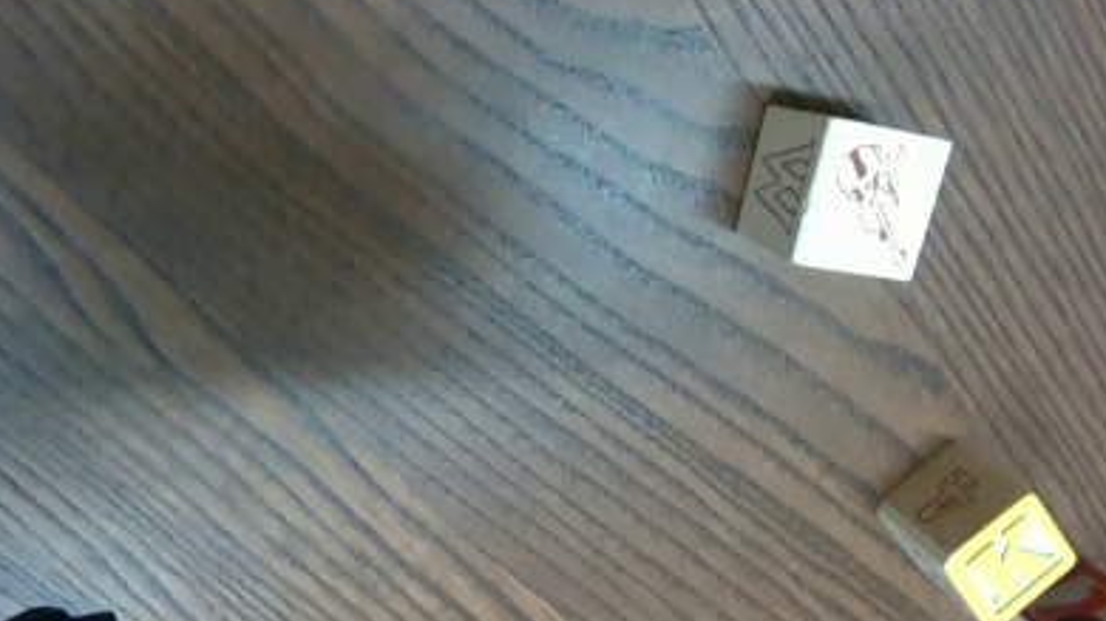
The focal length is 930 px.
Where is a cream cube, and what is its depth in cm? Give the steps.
Position in the image: (840, 191)
Edges: (750, 177), (930, 214)
Apparent size = √((930 - 750)² + (214 - 177)²) = 184 px
Actual size ≈ 3.9 cm
Distance = focal length × actual size / apparent size = 930 × 3.9 / 184 = 19.7 cm
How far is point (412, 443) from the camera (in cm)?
21.7
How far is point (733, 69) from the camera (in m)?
0.206
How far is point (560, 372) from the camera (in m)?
0.220
